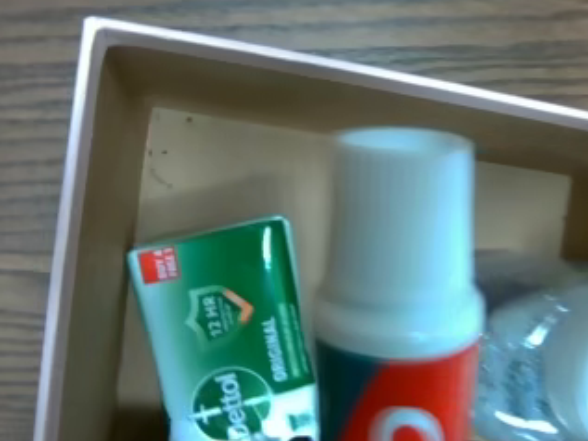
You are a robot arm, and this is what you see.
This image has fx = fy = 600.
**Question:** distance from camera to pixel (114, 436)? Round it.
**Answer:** 24cm or so.

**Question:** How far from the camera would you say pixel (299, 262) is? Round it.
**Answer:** Its depth is about 25cm.

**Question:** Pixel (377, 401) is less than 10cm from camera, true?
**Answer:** Yes

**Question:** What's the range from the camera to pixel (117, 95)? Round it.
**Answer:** Depth: 17cm.

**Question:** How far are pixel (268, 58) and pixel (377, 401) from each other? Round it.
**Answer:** That's roughly 10cm.

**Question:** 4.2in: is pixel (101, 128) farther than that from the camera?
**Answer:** Yes

